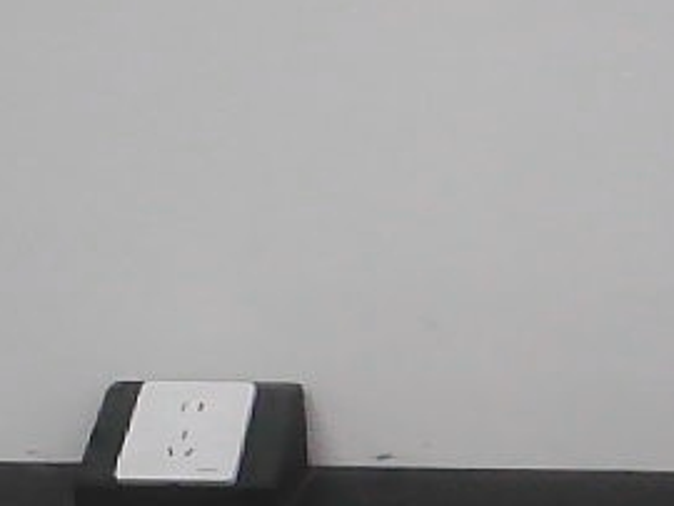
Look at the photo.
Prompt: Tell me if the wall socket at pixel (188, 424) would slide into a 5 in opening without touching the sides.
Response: Yes.

